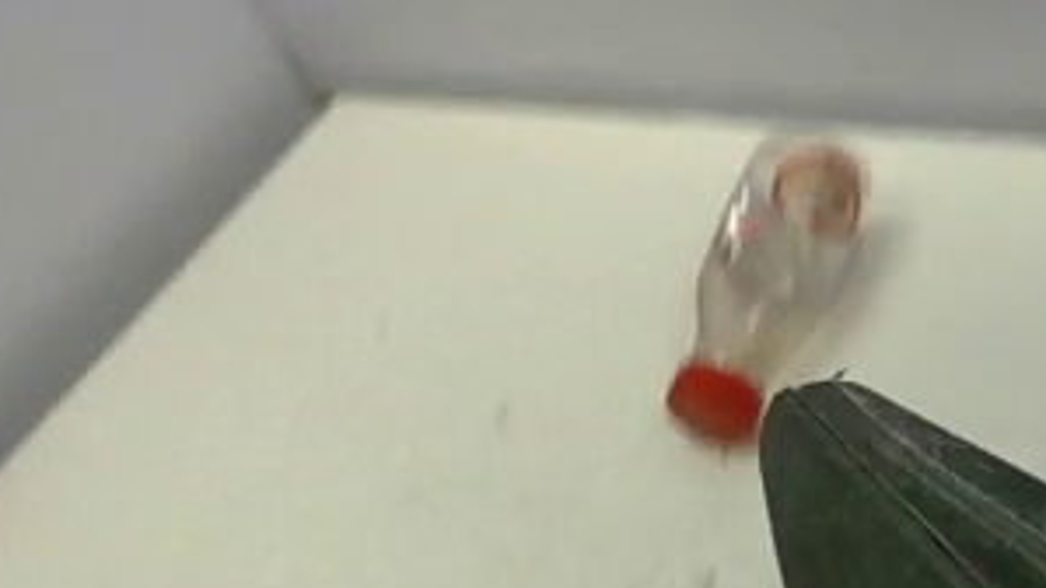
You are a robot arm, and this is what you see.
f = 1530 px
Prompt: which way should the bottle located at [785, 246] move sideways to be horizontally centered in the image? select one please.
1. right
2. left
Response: 2.

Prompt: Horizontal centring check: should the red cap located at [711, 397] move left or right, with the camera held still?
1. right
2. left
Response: 2.

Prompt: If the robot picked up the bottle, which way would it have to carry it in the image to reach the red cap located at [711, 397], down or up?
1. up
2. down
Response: 2.

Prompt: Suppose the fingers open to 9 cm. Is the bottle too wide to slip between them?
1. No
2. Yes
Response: 1.

